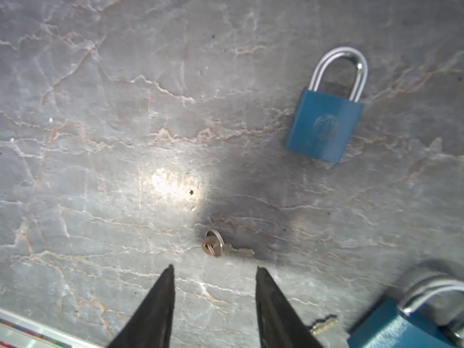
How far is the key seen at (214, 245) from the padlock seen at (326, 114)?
87 mm
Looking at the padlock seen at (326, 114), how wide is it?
24 mm
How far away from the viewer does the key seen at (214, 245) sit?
116 mm
